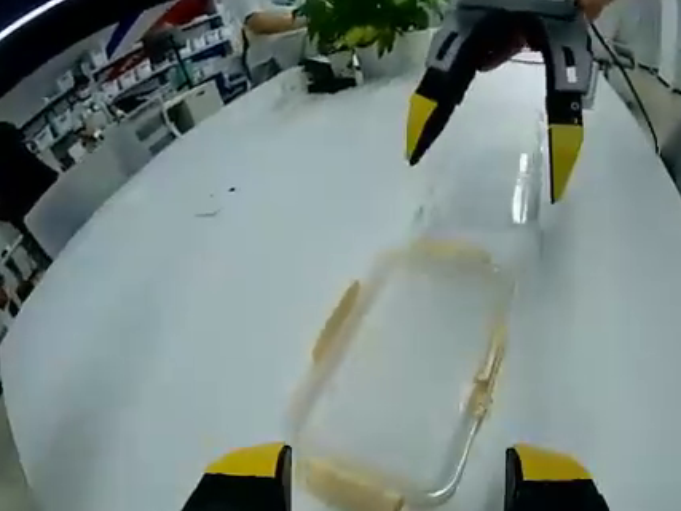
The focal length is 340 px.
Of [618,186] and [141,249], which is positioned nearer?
[618,186]

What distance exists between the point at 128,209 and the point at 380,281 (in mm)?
631

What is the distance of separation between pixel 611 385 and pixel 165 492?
319mm

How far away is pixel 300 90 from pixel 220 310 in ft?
2.247

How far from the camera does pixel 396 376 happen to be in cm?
20.1

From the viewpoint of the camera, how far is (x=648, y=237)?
21.1 cm

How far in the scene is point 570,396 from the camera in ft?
0.499

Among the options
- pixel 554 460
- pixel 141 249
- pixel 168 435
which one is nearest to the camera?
pixel 554 460

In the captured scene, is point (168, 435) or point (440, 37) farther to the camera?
point (168, 435)

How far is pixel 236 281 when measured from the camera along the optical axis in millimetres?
319

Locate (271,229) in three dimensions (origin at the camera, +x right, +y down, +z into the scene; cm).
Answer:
(-7.6, -3.0, 36.7)

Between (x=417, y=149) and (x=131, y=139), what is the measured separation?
3.400 ft

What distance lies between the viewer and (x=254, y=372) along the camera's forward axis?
23.6 centimetres

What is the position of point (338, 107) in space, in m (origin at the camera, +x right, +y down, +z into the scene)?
(-0.013, -0.299, 0.640)

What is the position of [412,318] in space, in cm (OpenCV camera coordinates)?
(5.0, 4.4, 22.9)

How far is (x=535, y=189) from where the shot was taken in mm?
297

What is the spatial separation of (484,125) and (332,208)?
0.860ft

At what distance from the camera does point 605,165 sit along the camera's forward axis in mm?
302

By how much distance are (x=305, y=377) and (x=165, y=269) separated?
26.8 centimetres

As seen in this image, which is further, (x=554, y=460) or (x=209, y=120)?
(x=209, y=120)

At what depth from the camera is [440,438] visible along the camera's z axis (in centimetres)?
16.4

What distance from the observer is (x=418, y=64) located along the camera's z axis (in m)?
0.746

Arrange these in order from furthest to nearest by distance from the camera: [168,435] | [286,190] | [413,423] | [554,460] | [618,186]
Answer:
[286,190] → [618,186] → [168,435] → [413,423] → [554,460]
